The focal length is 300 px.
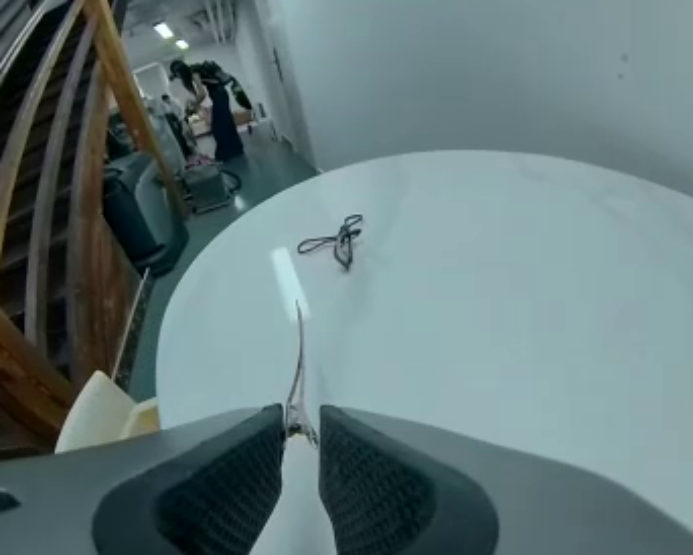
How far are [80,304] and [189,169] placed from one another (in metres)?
1.576

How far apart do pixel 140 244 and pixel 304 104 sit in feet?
5.061

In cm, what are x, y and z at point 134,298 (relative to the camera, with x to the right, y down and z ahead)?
(-111.9, 12.4, 139.9)

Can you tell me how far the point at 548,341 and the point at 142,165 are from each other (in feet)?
6.784

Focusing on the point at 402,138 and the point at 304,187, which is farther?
the point at 402,138

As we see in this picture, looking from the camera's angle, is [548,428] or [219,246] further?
[219,246]

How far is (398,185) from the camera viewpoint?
40.2 cm

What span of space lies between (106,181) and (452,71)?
170.4cm

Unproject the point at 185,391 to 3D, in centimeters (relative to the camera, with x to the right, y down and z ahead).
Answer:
(-11.5, 8.5, 19.7)

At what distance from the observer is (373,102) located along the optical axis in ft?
3.549

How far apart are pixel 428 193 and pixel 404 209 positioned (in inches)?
1.93

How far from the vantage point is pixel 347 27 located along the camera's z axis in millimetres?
997

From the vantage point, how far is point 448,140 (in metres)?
0.770

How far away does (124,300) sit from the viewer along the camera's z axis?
1.291 meters

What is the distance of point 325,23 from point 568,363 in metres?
1.609

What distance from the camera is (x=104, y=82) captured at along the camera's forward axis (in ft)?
4.784

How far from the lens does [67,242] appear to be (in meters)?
0.973

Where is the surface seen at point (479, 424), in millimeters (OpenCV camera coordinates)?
(75, 81, 158)

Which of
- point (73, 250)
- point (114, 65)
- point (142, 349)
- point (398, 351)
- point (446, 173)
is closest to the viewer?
point (398, 351)

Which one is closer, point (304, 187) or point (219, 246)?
point (219, 246)

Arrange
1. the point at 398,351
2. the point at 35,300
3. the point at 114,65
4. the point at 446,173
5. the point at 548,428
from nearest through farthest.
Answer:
1. the point at 548,428
2. the point at 398,351
3. the point at 446,173
4. the point at 35,300
5. the point at 114,65

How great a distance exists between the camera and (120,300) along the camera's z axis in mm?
1253

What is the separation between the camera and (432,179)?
1.311 feet
